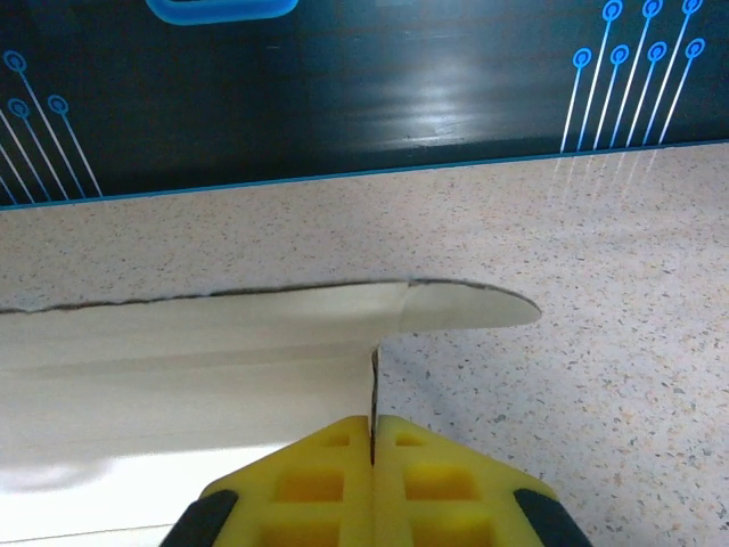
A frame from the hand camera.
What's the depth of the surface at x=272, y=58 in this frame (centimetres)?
41.0 cm
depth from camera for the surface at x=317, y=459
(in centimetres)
7.3 cm
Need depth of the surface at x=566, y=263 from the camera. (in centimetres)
33.1 cm
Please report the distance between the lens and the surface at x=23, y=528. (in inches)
8.5 in
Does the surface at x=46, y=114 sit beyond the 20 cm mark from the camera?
yes
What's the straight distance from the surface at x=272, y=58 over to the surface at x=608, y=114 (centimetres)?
34.9 cm
